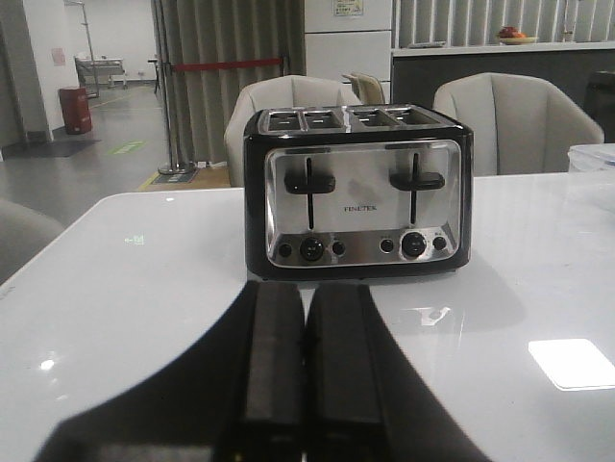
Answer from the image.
depth margin point (577, 115) over point (76, 252) = 712 mm
point (500, 216) distance from viewpoint = 737 mm
point (289, 159)/point (318, 313) closer to camera = Point (318, 313)
